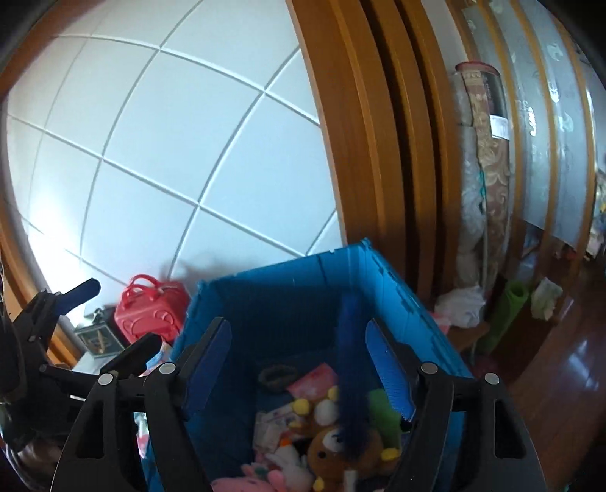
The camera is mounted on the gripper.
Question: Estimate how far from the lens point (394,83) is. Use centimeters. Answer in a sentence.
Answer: Point (394,83) is at a depth of 51.2 centimetres.

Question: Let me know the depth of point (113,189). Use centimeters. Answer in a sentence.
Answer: Point (113,189) appears at a camera distance of 59.2 centimetres.

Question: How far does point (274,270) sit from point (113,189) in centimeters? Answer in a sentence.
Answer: The Euclidean distance from point (113,189) to point (274,270) measures 64.3 centimetres.

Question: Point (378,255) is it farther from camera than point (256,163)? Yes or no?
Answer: No

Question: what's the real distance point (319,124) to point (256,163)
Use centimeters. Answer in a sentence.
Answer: As the crow flies, point (319,124) to point (256,163) is 22.8 centimetres.

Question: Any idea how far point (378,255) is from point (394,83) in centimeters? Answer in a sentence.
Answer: Measured point to point, point (378,255) and point (394,83) are 54.3 centimetres apart.

